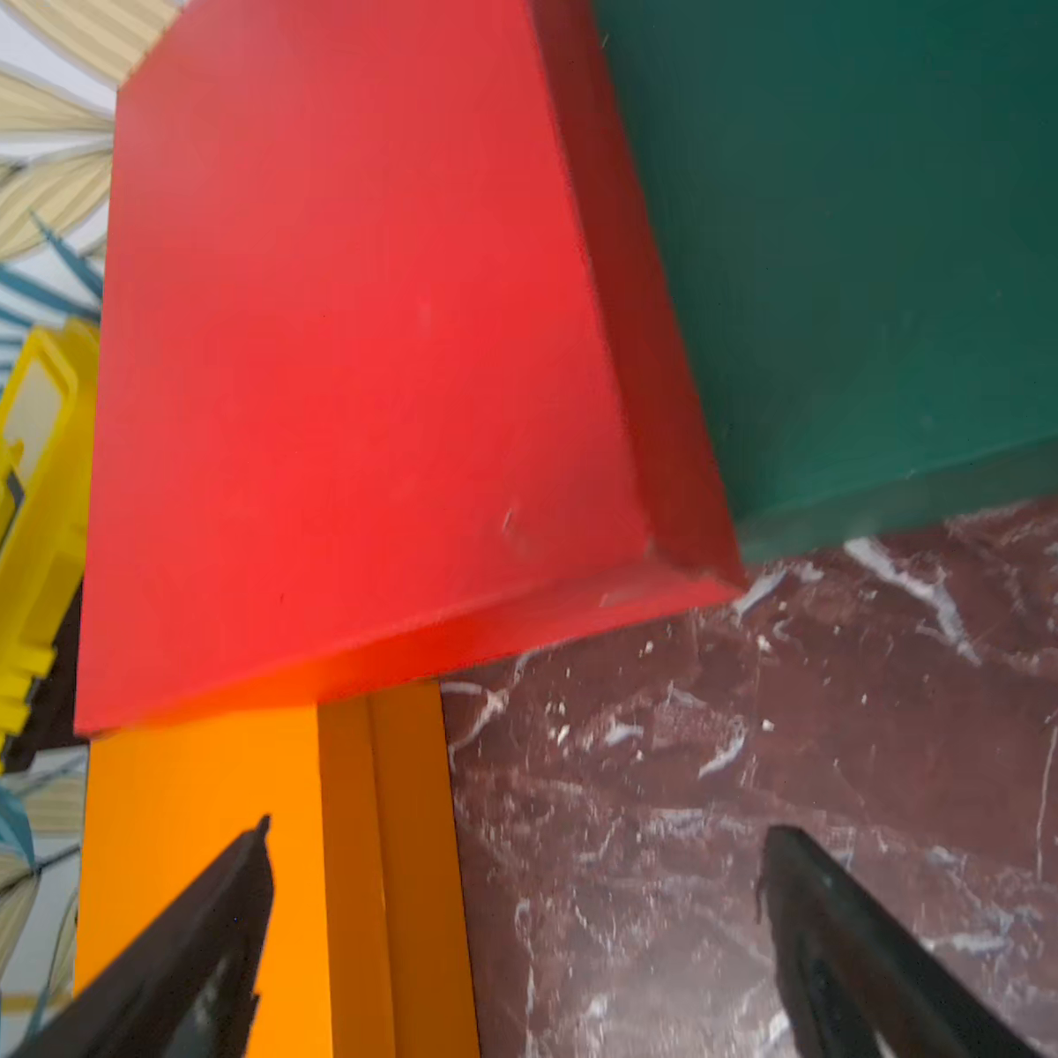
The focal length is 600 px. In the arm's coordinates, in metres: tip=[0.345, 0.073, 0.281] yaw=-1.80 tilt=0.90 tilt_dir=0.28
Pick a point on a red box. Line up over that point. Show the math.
Red box: pixel (409, 482)
Going straight down, the gripper lands at: (783, 758)
Error right in the image: about -0.053 m
Error up in the image: about 0.078 m
Image right, in the arm's axes = (cos(yaw), sin(yaw)) = (cos(-1.80), sin(-1.80)) = (-0.227, -0.974)
Image up, in the arm's axes = (-sin(yaw), cos(yaw)) = (0.974, -0.227)
Move = error right * image right + error up * image up = -0.053 * (-0.227, -0.974) + 0.078 * (0.974, -0.227) = (0.088, 0.034) m
Goal = tip + move = (0.345, 0.073) + (0.088, 0.034) = (0.433, 0.107) m
Distance to move = sqrt(0.088^2 + 0.034^2) = 0.094 m
Lined up before moving (within 0.02 m)? 0.094 >= 0.02, so no
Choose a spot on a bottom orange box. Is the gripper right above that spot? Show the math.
Bottom orange box: pixel (345, 765)
Going straight down, the gripper lands at: (783, 758)
Error right in the image: about -0.217 m
Error up in the image: about -0.007 m
Image right, in the arm's axes = (cos(yaw), sin(yaw)) = (cos(-1.80), sin(-1.80)) = (-0.227, -0.974)
Image up, in the arm's axes = (-sin(yaw), cos(yaw)) = (0.974, -0.227)
Move = error right * image right + error up * image up = -0.217 * (-0.227, -0.974) + (-0.007) * (0.974, -0.227) = (0.042, 0.213) m
Goal = tip + move = (0.345, 0.073) + (0.042, 0.213) = (0.387, 0.286) m
Distance to move = sqrt(0.042^2 + 0.213^2) = 0.217 m
Lined up (within 0.02 m)? 0.217 >= 0.02, so no
